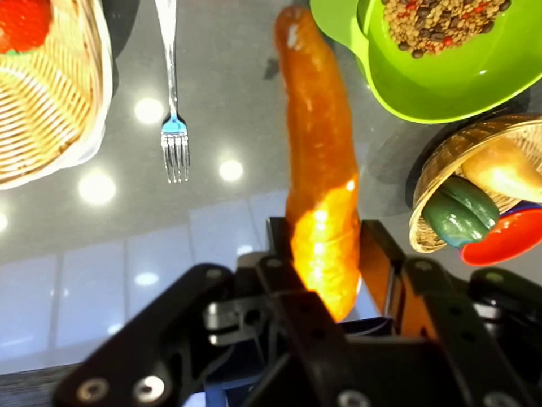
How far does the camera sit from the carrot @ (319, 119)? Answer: Approximately 148 mm
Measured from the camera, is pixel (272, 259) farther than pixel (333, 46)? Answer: Nope
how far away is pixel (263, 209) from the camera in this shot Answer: Approximately 533 mm
